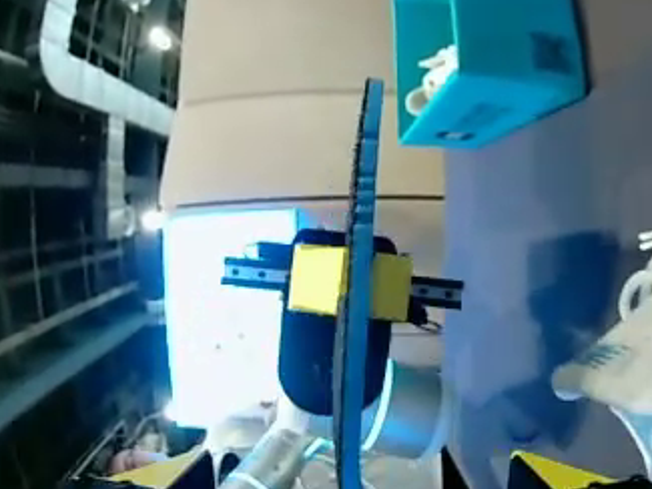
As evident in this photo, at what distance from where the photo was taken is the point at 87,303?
588.5cm

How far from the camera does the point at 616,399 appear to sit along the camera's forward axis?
0.104 meters

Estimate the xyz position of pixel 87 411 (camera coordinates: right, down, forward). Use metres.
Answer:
(-3.909, 2.511, 5.626)

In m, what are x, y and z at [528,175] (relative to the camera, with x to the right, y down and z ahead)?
(0.260, -0.097, 0.503)

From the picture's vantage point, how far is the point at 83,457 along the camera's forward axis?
17.787ft

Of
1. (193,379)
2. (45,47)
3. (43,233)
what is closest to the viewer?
(193,379)

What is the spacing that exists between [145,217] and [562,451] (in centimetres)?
730.7

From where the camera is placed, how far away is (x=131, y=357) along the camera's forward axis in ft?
22.087

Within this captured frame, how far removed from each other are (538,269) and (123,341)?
7280 millimetres

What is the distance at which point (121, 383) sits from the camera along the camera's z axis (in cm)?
639.4

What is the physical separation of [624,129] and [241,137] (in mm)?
2005

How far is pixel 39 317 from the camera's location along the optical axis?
498.2cm

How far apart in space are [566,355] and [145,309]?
7.411 m

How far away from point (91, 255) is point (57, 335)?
1.363 meters

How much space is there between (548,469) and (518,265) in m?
0.507

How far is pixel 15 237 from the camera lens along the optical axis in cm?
457.9

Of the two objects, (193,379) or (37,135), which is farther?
(37,135)

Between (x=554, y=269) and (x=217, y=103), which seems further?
(x=217, y=103)

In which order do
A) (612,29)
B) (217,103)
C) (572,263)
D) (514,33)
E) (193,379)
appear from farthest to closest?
(217,103)
(193,379)
(572,263)
(514,33)
(612,29)

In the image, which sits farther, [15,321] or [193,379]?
[15,321]

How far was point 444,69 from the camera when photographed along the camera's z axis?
527 millimetres

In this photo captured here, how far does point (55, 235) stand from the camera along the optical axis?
5.289 m

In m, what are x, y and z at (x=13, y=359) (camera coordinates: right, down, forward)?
(-4.333, 1.363, 4.468)
